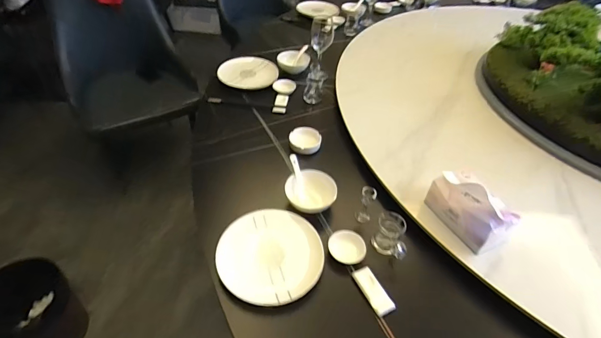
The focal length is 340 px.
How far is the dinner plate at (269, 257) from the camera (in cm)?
64.4
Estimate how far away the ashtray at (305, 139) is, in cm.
90.7
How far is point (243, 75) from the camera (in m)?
1.124
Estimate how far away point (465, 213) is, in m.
0.630
